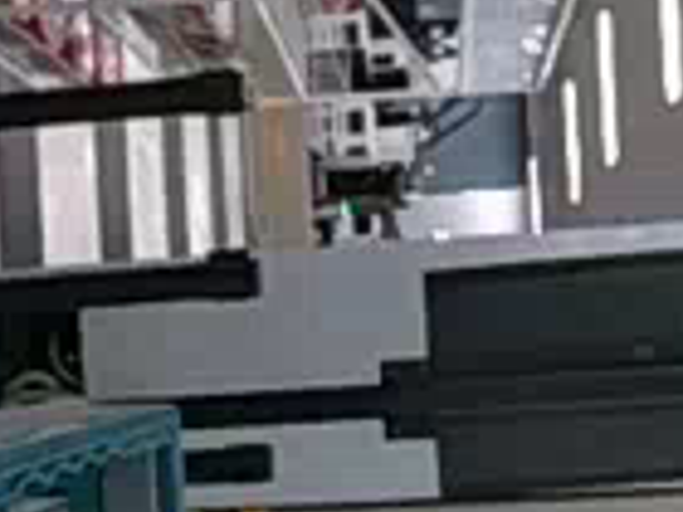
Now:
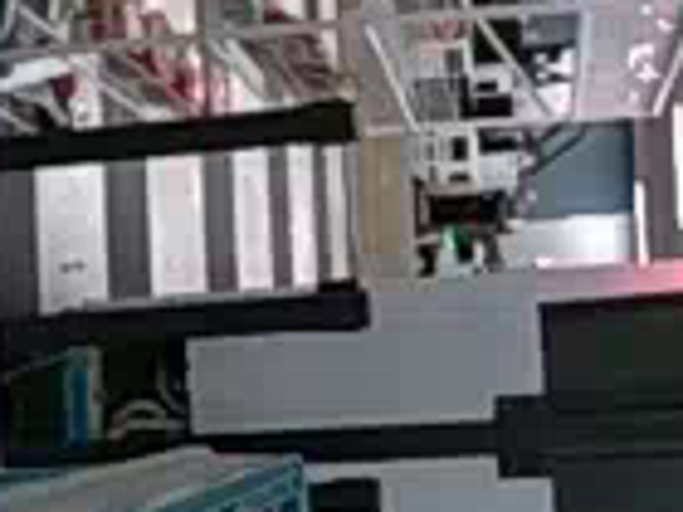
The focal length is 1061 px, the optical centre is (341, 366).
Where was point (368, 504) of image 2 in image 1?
[261, 469]
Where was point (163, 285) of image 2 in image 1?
[55, 255]
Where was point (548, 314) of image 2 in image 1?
[433, 282]
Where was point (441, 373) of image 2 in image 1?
[329, 339]
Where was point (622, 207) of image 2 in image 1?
[516, 181]
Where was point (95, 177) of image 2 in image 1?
out of view
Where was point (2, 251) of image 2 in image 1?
out of view
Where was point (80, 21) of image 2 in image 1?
out of view
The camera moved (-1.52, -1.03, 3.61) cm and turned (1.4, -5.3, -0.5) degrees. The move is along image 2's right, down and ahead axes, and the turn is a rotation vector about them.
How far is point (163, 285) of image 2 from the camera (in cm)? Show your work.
In image 1: (55, 255)
Lens distortion: small
Without the rotation = (55, 255) rotated by (-1.4, 5.3, 0.5) degrees = (159, 281)
Disparity in x = 159 - 163 = -4 px, too small to triangulate
Depth by eye ≈ 317.2 cm
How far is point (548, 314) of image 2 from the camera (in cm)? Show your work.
In image 1: (433, 282)
Lens distortion: small
Without the rotation = (433, 282) rotated by (-1.4, 5.3, 0.5) degrees = (533, 308)
Disparity in x = 533 - 548 = -15 px
Pixels from centre = 533 - 341 = 192 px
Depth = (focal length × move right - pixels from centre × move ahead) / disparity = (1061 × (-1.52) - 192 × 3.61) / (-15) = (-1612.72 - 693.12) / (-15) = -2305.84 / (-15) = 153.7 cm
